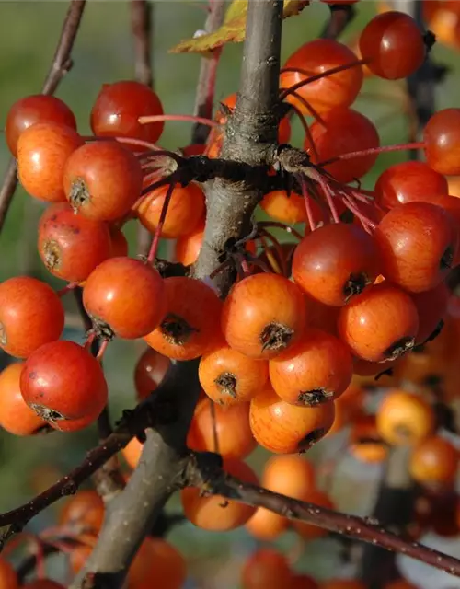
Operator: How far away from the viewer does the orange crabapple near (336, 263) sit (m)? Digits only.
Robot: 0.21
Operator: So is the fruit stem near (374, 151) further from the camera than 0.43 metres, would you say?
Robot: nope
Operator: Camera distance of pixel (215, 223) (m)? Digits only.
Robot: 0.24
Operator: What's the distance to pixel (310, 351) from the camera position (m)? Digits only.
Robot: 0.22
